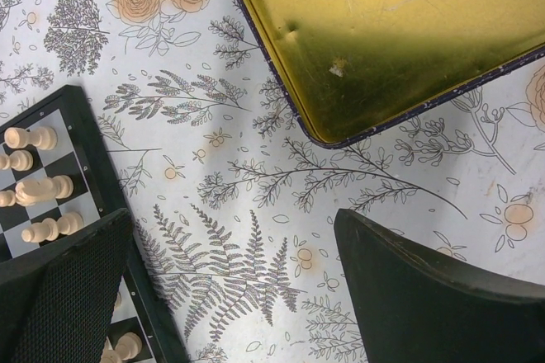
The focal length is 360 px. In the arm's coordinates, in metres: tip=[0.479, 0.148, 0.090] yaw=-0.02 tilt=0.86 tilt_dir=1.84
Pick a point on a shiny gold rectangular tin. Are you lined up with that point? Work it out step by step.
Shiny gold rectangular tin: pixel (385, 40)
Where the gripper would land if lowered straight down: (278, 193)
Gap right in the image ≈ 0.062 m
Gap up in the image ≈ 0.088 m
Image right, in the arm's axes = (cos(yaw), sin(yaw)) = (cos(-0.02), sin(-0.02)) = (1.000, -0.020)
Image up, in the arm's axes = (-sin(yaw), cos(yaw)) = (0.020, 1.000)
Move = gap right * image right + gap up * image up = 0.062 * (1.000, -0.020) + 0.088 * (0.020, 1.000) = (0.064, 0.087) m
Goal = tip + move = (0.479, 0.148) + (0.064, 0.087) = (0.543, 0.235) m
Distance to move = sqrt(0.064^2 + 0.087^2) = 0.108 m
Lined up (within 0.02 m)? 0.108 >= 0.02, so no
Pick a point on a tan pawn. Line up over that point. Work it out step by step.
Tan pawn: pixel (41, 138)
Where the gripper would land if lowered straight down: (278, 193)
Gap right in the image ≈ -0.164 m
Gap up in the image ≈ 0.038 m
Image right, in the arm's axes = (cos(yaw), sin(yaw)) = (cos(-0.02), sin(-0.02)) = (1.000, -0.020)
Image up, in the arm's axes = (-sin(yaw), cos(yaw)) = (0.020, 1.000)
Move = gap right * image right + gap up * image up = -0.164 * (1.000, -0.020) + 0.038 * (0.020, 1.000) = (-0.163, 0.041) m
Goal = tip + move = (0.479, 0.148) + (-0.163, 0.041) = (0.316, 0.189) m
Distance to move = sqrt((-0.163)^2 + 0.041^2) = 0.168 m
Lined up to begin with (within 0.02 m)? 0.168 >= 0.02, so no
